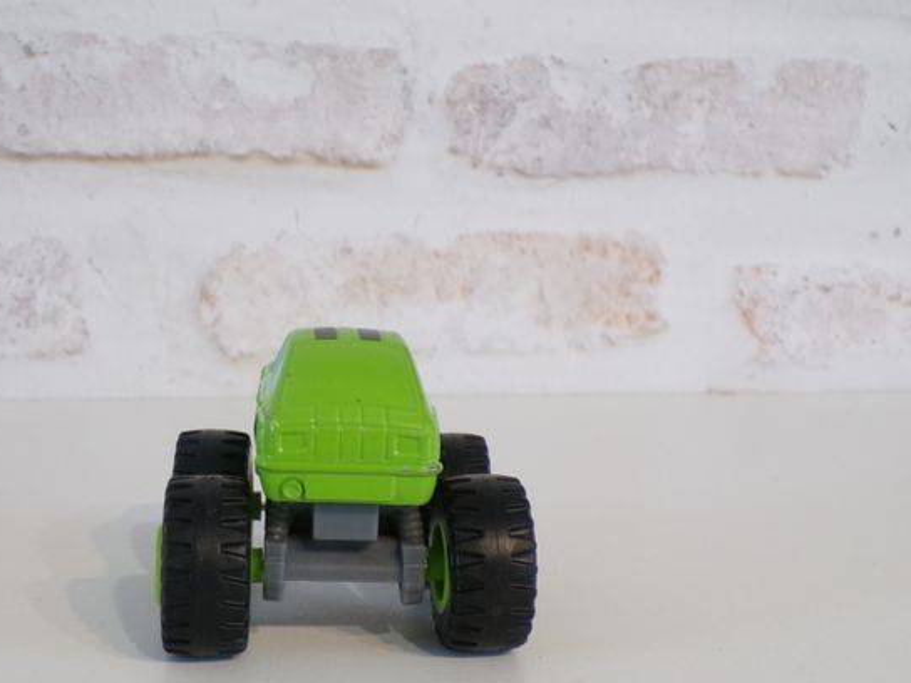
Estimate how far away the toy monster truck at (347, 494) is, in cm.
25.1
